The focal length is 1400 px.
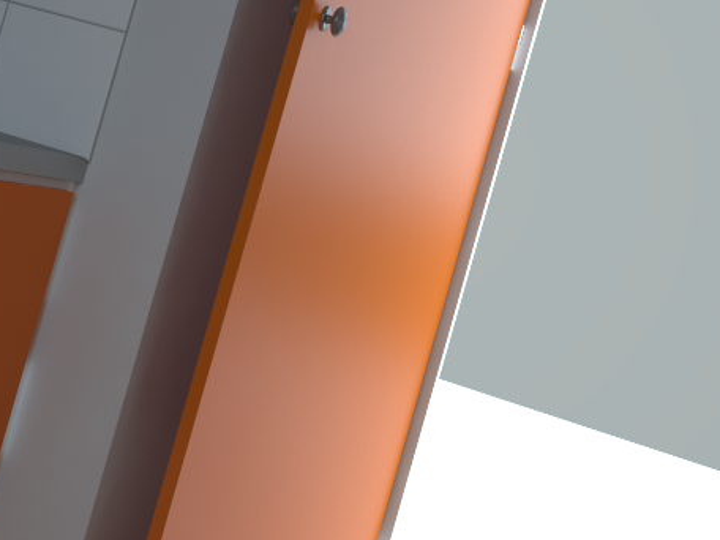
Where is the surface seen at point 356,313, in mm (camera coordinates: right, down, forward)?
(-6, 67, 2210)

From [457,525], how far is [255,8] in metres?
7.70

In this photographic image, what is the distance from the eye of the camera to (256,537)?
6.89 ft

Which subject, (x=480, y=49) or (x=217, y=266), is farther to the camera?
(x=480, y=49)

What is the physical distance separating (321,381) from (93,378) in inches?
16.5

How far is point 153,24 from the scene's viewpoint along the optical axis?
1843 millimetres

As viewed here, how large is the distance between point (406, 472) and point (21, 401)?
3.13 ft

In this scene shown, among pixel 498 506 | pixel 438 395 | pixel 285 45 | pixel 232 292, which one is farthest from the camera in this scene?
pixel 438 395

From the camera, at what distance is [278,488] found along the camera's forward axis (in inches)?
83.6

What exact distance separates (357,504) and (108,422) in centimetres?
74

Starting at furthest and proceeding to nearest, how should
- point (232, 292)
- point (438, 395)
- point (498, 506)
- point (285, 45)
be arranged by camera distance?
1. point (438, 395)
2. point (498, 506)
3. point (285, 45)
4. point (232, 292)

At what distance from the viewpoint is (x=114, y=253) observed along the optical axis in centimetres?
185

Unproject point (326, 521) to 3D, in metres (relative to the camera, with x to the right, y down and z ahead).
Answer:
(-0.06, 0.41, 2.36)

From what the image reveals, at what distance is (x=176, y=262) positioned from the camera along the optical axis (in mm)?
1873

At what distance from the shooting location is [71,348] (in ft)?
6.13

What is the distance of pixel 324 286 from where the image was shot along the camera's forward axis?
206cm

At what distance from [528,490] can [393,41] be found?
30.9ft

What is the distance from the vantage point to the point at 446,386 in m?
15.7

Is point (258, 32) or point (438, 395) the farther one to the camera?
point (438, 395)

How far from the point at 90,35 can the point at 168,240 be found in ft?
0.99

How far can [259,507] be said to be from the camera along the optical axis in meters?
2.08

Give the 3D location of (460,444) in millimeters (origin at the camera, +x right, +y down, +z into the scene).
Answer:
(865, 1497, 12285)
